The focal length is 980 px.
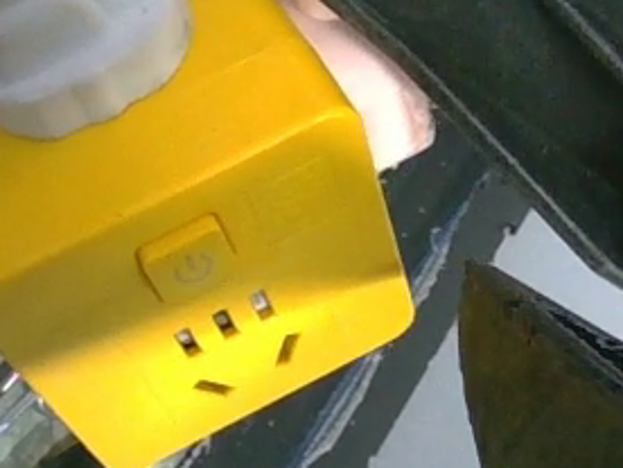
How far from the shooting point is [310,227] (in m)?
0.140

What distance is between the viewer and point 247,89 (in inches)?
5.17

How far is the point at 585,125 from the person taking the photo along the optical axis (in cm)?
15.3

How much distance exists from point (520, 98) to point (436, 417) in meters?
0.386

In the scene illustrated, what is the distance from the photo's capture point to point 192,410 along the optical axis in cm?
15.8

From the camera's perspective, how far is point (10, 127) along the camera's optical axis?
132mm

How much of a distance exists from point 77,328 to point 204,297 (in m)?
0.019

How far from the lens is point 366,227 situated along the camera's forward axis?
0.145m

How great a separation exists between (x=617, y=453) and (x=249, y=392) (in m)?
0.076

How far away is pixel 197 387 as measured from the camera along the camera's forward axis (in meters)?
0.156

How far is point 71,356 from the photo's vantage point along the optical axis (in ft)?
0.457

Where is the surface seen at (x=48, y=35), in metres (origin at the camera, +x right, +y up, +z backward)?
(-0.035, 0.027, -0.126)

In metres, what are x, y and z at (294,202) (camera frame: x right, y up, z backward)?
(-0.003, 0.005, -0.135)

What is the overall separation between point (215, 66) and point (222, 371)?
1.94 inches

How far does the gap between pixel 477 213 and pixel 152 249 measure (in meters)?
0.380

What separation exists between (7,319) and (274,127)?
0.044m

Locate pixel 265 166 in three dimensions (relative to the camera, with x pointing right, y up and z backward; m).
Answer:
(-0.006, 0.009, -0.129)

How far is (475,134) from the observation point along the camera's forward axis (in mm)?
152
